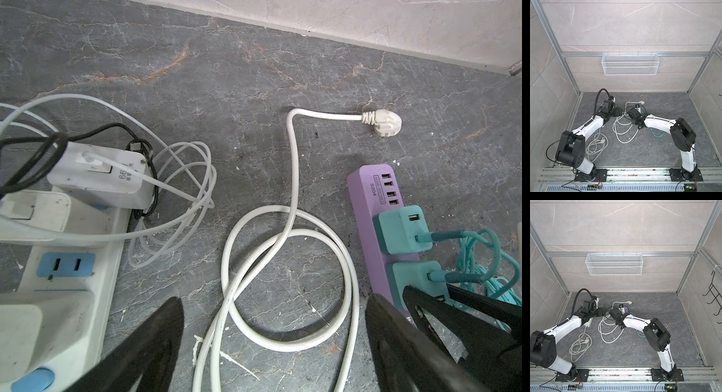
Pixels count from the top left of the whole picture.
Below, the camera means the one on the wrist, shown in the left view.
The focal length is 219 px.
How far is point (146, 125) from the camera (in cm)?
23.9
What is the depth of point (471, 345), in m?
0.137
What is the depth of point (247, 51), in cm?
31.2
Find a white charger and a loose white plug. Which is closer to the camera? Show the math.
White charger: at (105, 180), depth ≈ 14.2 cm
Loose white plug: at (385, 123), depth ≈ 30.2 cm
Compare the depths: 14.2 < 30.2
Closer to the camera: white charger
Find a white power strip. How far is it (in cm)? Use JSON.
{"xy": [75, 271], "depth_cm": 16.3}
